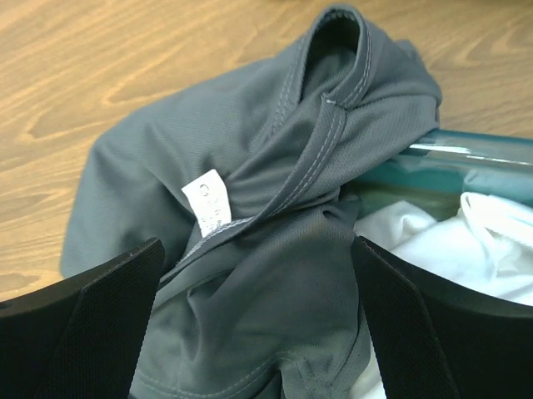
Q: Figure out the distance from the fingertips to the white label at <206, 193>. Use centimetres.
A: 4.0 centimetres
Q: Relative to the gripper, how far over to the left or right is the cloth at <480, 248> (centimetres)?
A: 11.7 centimetres to the right
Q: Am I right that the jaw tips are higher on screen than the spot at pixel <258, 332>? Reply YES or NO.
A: YES
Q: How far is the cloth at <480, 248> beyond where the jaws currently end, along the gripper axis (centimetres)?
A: 0.9 centimetres
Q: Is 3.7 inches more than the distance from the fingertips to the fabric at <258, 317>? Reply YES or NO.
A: YES
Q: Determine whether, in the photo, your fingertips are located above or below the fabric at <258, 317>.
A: above
